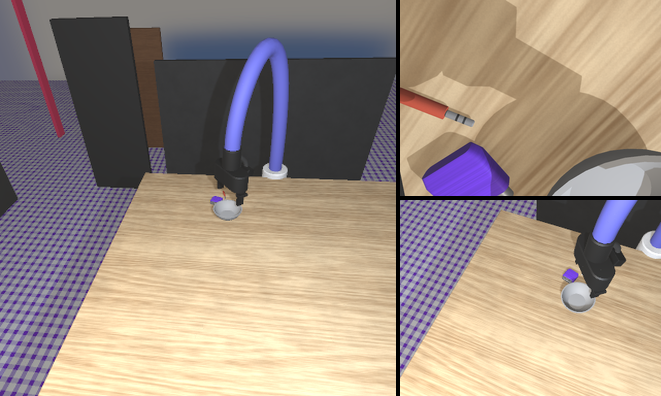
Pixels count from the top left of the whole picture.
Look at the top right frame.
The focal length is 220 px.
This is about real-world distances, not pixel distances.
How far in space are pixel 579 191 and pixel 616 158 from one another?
0.152 feet

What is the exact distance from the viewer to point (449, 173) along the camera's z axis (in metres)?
0.106

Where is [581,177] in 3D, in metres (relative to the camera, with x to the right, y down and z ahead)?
(0.020, 0.031, 0.085)

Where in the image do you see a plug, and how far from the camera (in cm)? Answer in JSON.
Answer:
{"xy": [467, 175], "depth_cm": 10.6}

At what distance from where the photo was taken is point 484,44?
0.095 m

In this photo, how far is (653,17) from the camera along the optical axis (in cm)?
9.2

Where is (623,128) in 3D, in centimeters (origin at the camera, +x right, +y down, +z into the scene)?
(4.8, 1.6, 11.1)

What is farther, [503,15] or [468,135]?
[468,135]

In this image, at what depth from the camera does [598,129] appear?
111 millimetres

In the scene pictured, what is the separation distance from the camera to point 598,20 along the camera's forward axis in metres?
0.092

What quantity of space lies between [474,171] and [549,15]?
0.080 m

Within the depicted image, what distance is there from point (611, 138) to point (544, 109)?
0.039 m

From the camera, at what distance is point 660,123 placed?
0.111m

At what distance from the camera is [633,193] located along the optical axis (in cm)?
12.2

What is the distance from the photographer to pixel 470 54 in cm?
9.6
